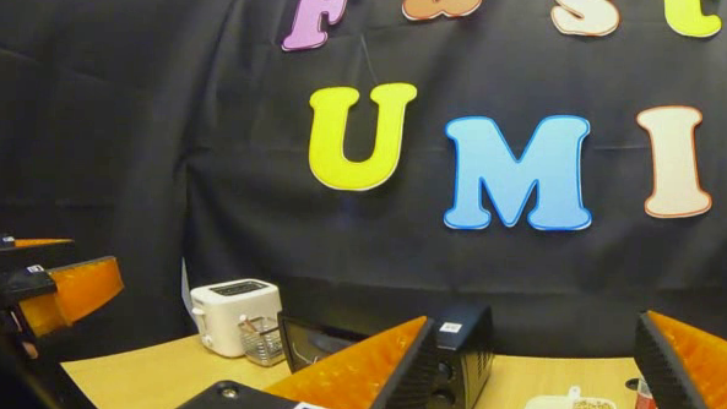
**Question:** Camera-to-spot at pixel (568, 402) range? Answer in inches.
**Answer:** 20.8

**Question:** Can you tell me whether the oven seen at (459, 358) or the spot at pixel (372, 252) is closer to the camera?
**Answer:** oven seen at (459, 358)

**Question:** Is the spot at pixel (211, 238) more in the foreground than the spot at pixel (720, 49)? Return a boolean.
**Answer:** False

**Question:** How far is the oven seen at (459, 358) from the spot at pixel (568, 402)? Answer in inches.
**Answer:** 9.1

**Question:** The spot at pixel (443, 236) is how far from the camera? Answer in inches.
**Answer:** 36.3

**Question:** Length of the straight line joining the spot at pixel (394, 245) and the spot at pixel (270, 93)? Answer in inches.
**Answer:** 25.7

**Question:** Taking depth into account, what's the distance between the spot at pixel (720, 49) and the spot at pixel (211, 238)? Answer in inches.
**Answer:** 62.8

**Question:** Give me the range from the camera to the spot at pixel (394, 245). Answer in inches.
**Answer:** 39.0

